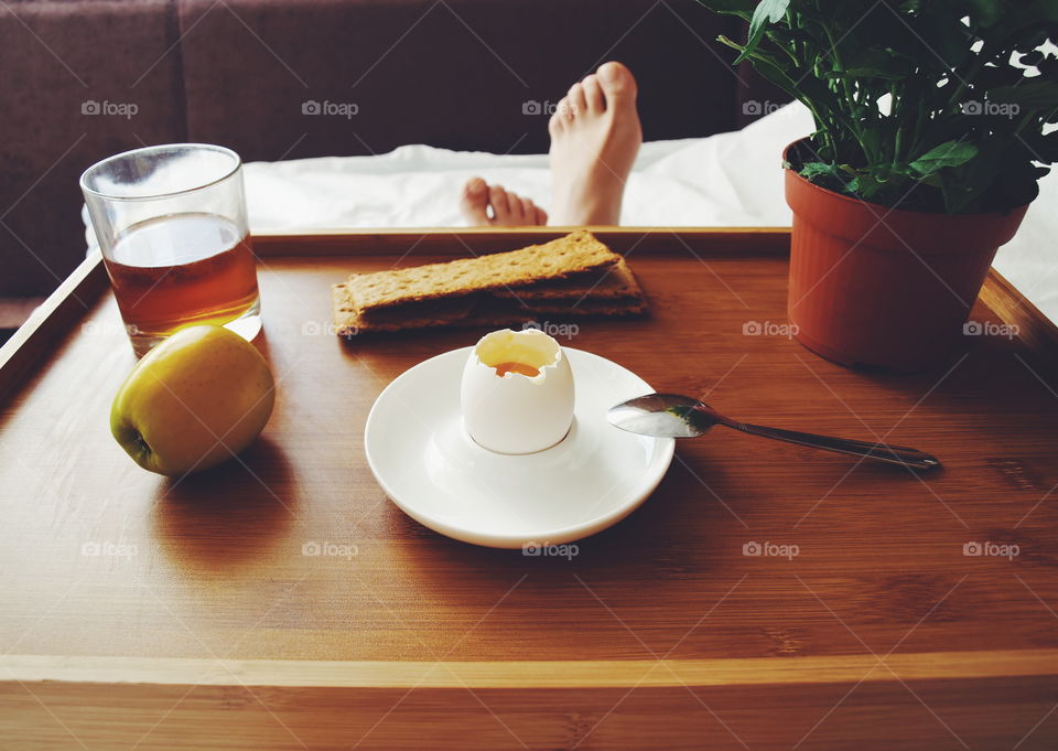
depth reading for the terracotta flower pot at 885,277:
49.4cm
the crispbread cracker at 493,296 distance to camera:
56.3cm
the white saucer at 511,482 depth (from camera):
43.8cm
